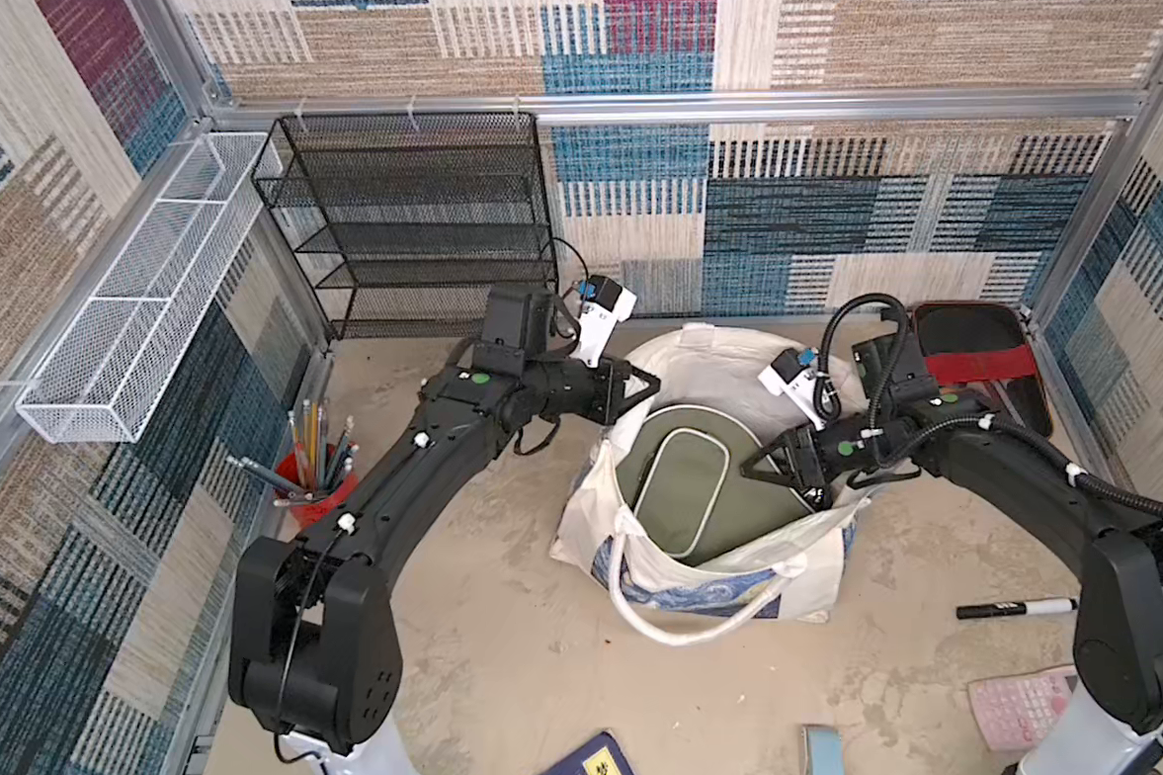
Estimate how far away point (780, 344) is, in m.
0.84
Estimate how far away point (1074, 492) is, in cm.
54.3
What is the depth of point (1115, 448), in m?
1.08
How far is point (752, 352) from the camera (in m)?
0.87
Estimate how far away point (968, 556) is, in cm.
96.9
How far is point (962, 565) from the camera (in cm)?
96.4
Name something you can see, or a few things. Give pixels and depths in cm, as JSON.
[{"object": "black wire mesh shelf", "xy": [440, 213], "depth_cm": 111.7}]
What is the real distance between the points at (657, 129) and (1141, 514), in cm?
73.8
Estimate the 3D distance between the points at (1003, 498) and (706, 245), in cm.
68.0
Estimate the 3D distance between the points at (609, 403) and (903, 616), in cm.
46.9
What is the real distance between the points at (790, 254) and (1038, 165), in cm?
36.5
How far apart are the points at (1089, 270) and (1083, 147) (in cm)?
19.1
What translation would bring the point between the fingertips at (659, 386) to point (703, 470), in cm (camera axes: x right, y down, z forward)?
4.9, 9.4, -0.3
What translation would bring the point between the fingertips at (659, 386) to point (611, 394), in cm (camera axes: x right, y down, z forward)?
-4.9, 1.0, -9.5
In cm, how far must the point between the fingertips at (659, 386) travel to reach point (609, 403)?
10.9
